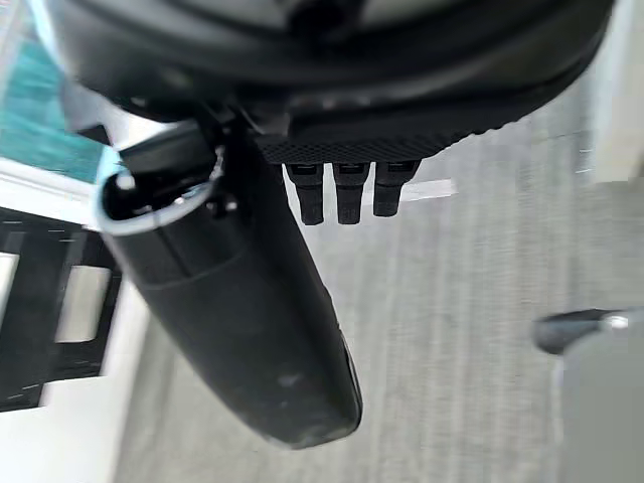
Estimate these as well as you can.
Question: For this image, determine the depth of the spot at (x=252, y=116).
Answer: 0.053 meters.

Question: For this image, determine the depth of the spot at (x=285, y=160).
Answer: 0.080 meters.

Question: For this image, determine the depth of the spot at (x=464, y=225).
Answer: 0.657 meters.

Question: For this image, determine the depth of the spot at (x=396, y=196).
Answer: 0.151 meters.

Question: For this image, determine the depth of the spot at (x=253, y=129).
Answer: 0.057 meters.

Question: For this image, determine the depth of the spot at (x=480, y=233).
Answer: 0.636 meters.

